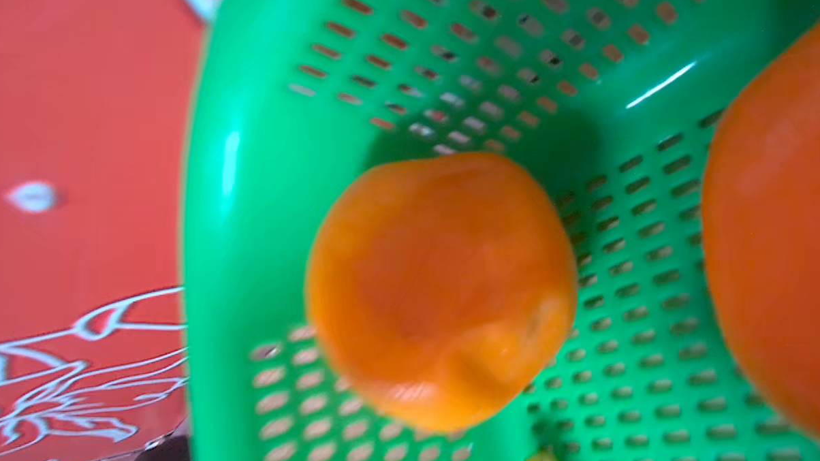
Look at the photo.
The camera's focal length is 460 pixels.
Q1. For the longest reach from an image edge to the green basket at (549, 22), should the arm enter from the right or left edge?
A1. left

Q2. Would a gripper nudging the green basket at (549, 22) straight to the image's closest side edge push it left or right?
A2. right

